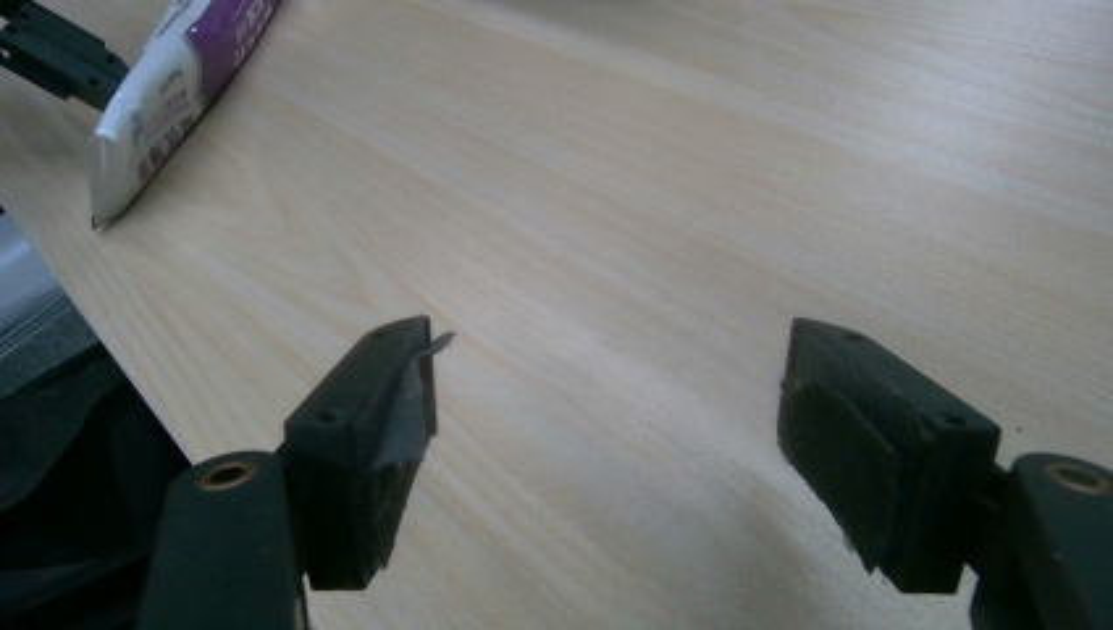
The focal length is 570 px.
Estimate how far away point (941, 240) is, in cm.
15.3
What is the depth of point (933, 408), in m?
0.066
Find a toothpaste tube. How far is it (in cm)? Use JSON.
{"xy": [206, 32], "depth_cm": 24.0}
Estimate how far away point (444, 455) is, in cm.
14.3
